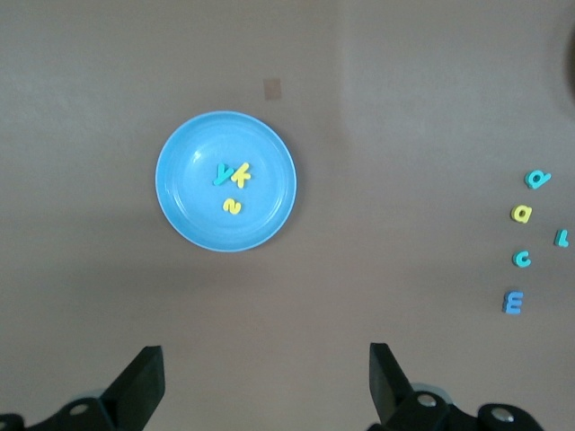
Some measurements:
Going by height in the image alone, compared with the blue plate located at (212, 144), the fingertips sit lower.
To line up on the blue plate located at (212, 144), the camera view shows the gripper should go up.
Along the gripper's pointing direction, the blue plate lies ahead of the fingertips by 34.5 cm.
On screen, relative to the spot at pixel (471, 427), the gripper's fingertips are higher.
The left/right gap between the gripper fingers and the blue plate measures 10.1 cm to the left.
